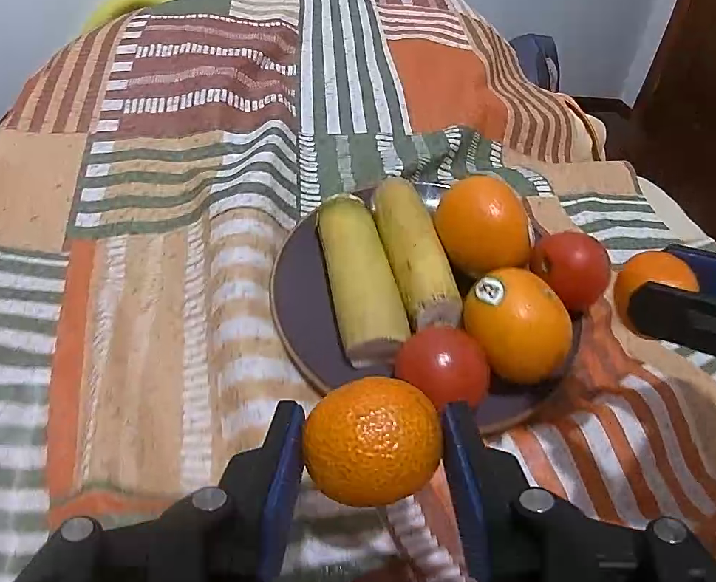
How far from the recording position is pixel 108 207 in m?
0.308

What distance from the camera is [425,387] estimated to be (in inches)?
8.12

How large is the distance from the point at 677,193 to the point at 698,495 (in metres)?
1.998

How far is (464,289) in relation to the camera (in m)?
0.274

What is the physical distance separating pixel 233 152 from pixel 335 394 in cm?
28.6

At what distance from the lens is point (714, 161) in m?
1.503

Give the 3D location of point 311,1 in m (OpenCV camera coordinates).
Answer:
(-0.062, -0.366, 0.490)

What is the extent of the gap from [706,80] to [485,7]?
110.3cm

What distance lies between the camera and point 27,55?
85.1 centimetres

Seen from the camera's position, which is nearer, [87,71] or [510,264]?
[510,264]

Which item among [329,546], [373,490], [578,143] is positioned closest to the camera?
[373,490]

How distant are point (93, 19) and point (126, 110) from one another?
0.897m

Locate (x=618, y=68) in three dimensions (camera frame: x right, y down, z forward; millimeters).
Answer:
(1247, -1089, 1743)

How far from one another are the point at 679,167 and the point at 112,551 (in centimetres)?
234.5

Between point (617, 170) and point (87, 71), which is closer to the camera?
point (87, 71)

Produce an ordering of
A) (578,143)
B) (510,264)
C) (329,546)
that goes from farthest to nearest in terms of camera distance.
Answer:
1. (578,143)
2. (510,264)
3. (329,546)

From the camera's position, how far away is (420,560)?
6.76 inches

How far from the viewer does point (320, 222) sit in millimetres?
287

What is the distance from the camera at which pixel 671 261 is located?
137mm

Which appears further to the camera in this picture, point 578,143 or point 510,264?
point 578,143

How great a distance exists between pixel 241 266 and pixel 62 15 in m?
1.146

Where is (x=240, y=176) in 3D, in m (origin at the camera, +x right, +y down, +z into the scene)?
(-0.084, -0.081, 0.309)

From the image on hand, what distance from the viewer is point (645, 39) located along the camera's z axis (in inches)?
64.02
